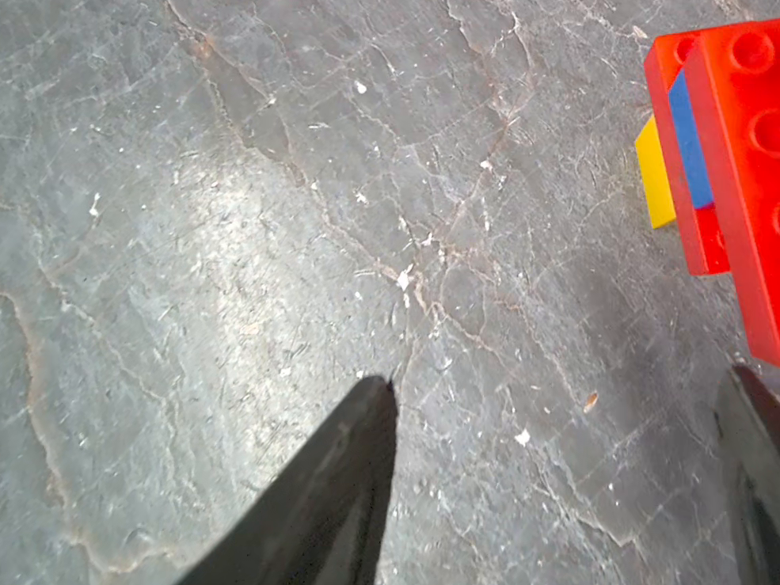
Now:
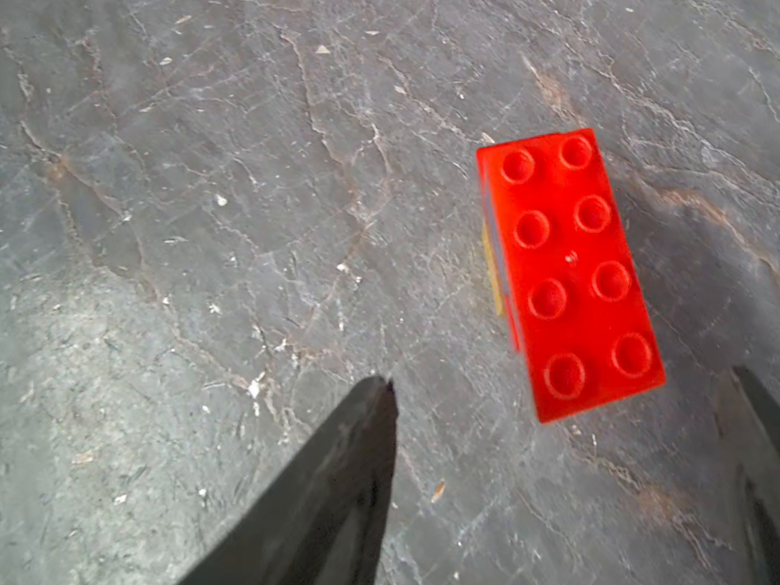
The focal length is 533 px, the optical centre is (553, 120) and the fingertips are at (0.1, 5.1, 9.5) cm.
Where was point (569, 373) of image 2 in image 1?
out of view
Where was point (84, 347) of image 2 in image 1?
[242, 225]
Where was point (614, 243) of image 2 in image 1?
out of view
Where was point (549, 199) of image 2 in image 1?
out of view
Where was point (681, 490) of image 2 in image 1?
out of view
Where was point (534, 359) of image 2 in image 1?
out of view
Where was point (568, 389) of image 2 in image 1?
out of view
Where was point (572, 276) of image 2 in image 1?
out of view
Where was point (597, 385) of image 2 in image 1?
out of view
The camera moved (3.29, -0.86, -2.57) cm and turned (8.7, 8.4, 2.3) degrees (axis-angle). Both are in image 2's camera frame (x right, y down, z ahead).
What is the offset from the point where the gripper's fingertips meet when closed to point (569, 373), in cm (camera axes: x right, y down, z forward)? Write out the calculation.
Match in image 1: out of view, so can't triangulate
Depth by eye ≈ 12.2 cm
Right of the camera ≈ 0.4 cm
Down from the camera ≈ 5.4 cm
From the fingertips = (right, down, depth) - fingertips = (0.4, 5.4, 12.2) - (0.1, 5.1, 9.5) = (0.3, 0.3, 2.7) cm
Between the fingers? no
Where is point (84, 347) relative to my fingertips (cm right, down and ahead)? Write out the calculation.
Match in image 1: (242, 225)
Lens distortion: small
Without the rotation = (242, 225) rotated by (-8.7, -8.4, -2.3) degrees = (115, 346)
Parallax in x = 115 - 84 = 31 px
Pixels from centre = 115 - 553 = -438 px
Depth = (focal length × move right - pixels from centre × move ahead) / parallax = (533 × 3.29 - (-438) × (-2.57)) / 31 = (1753.57 - 1125.66) / 31 = 627.91 / 31 = 20.3 cm
Right of the camera ≈ -18.0 cm
Down from the camera ≈ 8.1 cm
From the fingertips = (right, down, depth) - fingertips = (-18.0, 8.1, 20.3) - (0.1, 5.1, 9.5) = (-18.1, 3.0, 10.8) cm
Between the fingers? no
